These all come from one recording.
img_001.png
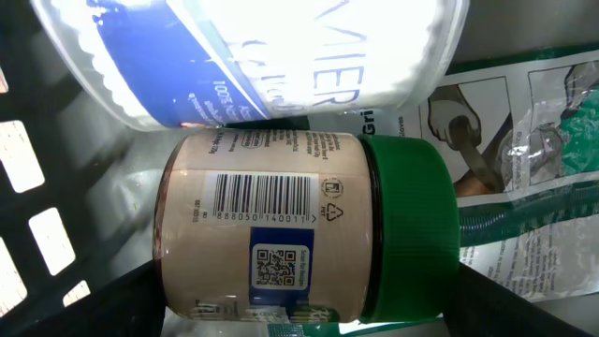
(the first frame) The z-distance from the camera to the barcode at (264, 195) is 8.1 centimetres.
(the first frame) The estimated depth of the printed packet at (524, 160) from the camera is 13.9 centimetres.
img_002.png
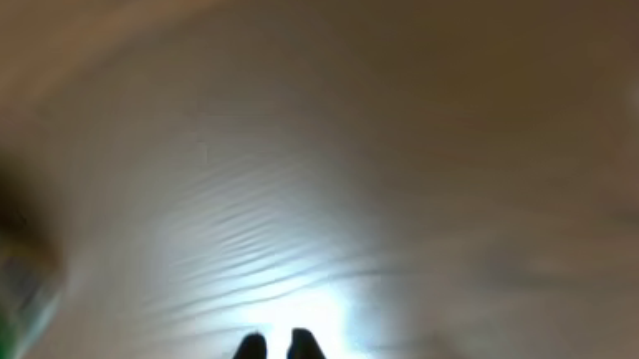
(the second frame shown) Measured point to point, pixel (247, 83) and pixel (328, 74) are 4.1 centimetres apart.
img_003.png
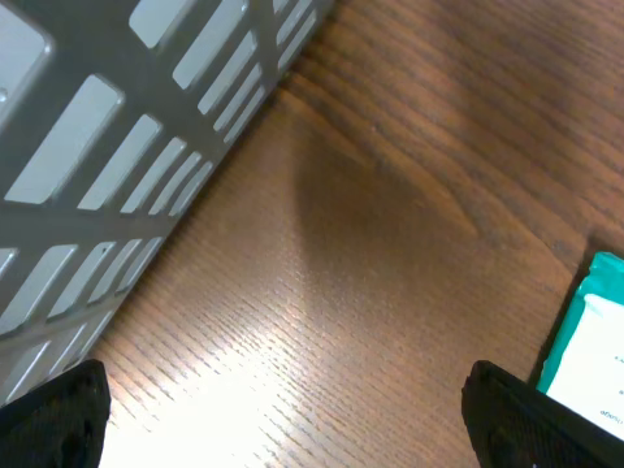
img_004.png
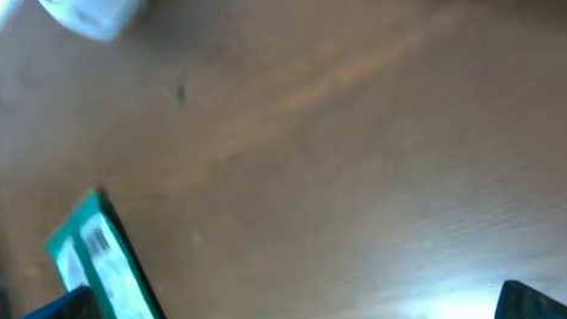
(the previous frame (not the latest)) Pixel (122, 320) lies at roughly 21.5 centimetres from the camera.
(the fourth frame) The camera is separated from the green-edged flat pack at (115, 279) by 43.7 centimetres.
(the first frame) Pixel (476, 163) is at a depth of 13.8 centimetres.
